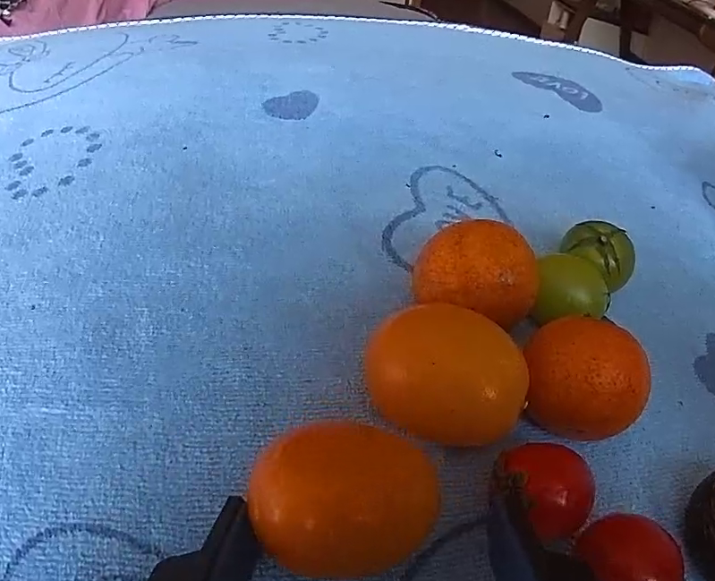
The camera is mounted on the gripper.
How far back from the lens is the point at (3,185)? 21.4 cm
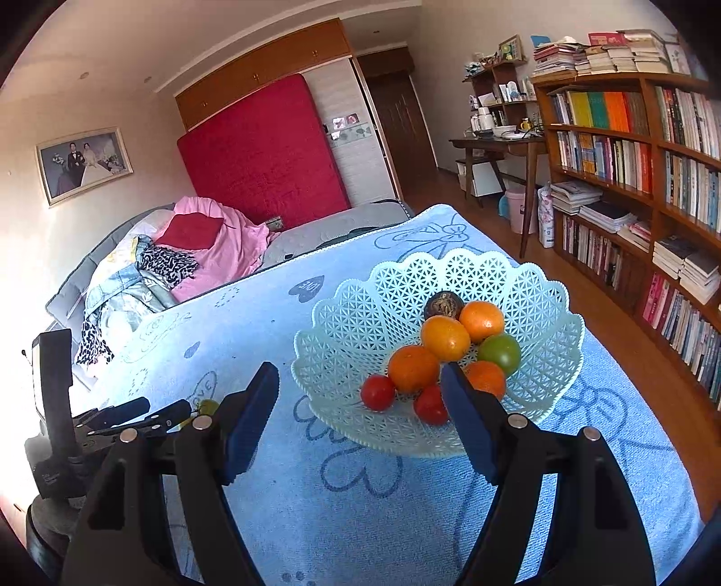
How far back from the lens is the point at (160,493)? 5.3 cm
